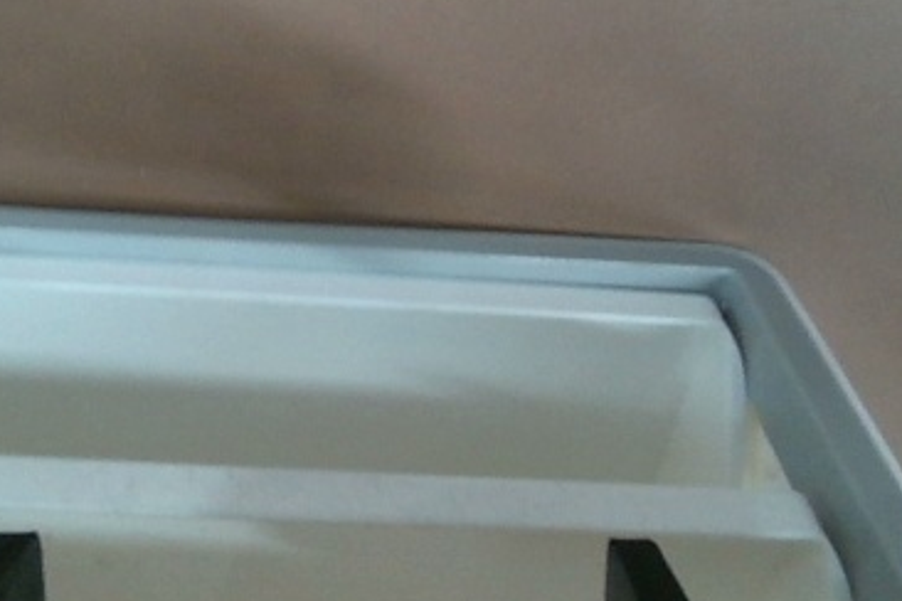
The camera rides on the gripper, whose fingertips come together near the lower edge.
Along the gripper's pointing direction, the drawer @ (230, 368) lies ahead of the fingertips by 9 centimetres.
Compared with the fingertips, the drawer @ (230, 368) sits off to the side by 3 centimetres to the left.
